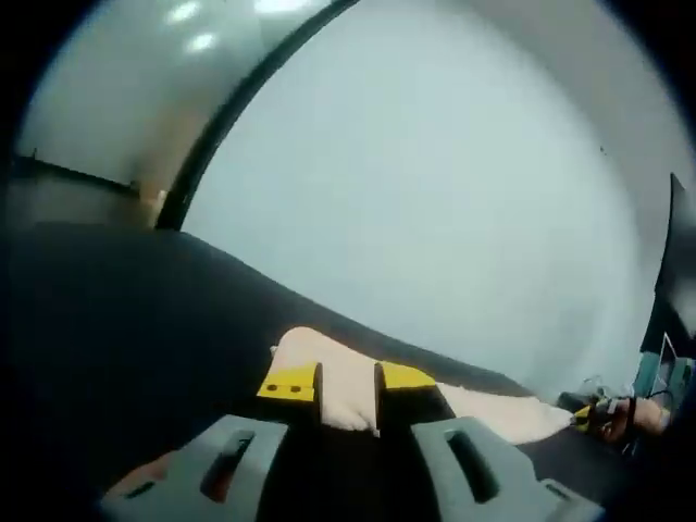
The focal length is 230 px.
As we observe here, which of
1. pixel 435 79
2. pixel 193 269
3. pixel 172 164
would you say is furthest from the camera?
pixel 435 79

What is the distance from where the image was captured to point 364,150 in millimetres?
584

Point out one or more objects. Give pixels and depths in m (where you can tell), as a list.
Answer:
- pale towel [359, 386]
- dark mat [120, 326]
- white table [435, 196]: 0.608 m

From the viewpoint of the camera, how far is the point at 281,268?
582 millimetres

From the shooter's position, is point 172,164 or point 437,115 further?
point 437,115

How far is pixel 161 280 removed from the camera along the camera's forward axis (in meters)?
0.23

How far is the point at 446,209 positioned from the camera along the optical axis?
613 millimetres

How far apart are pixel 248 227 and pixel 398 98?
0.59 m

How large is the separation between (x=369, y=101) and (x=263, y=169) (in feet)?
1.22

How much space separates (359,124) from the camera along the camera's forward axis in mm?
577

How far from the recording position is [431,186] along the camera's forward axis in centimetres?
60.6

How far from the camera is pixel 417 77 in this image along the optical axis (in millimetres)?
580

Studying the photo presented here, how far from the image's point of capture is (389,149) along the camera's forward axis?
59.0cm

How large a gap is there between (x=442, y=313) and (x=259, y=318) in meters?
0.51

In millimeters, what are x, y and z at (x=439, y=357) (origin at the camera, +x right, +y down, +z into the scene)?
(249, 278, 599)

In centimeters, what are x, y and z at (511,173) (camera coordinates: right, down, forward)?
(55.3, -31.1, 62.9)

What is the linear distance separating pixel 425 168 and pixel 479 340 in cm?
56.7
